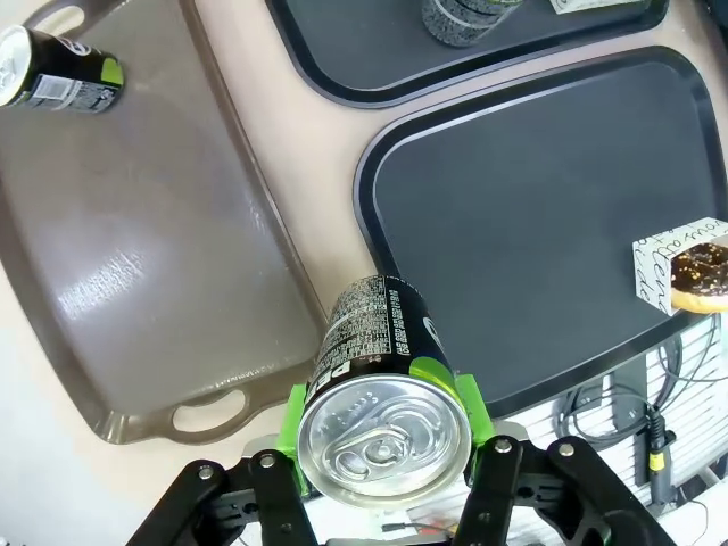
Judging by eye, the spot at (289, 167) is 296 mm from the camera.
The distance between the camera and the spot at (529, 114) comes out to 277 mm.
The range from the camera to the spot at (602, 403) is 523 mm.
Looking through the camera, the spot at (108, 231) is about 305 mm away.
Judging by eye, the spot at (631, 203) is 295 mm from the camera.
